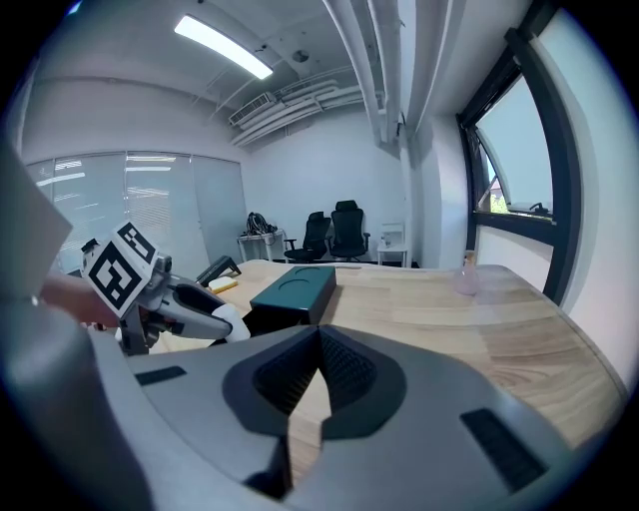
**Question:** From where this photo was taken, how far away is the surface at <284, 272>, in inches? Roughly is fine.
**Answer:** Around 27 inches

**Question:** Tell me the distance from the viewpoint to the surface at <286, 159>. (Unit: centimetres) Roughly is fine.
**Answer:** Around 263 centimetres

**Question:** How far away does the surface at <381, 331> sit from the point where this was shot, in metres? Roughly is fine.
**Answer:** Around 0.27 metres

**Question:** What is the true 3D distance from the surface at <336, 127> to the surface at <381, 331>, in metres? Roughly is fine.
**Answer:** Around 2.99 metres

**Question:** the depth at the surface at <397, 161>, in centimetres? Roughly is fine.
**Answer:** Around 199 centimetres

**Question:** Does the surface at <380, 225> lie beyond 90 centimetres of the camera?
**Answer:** Yes

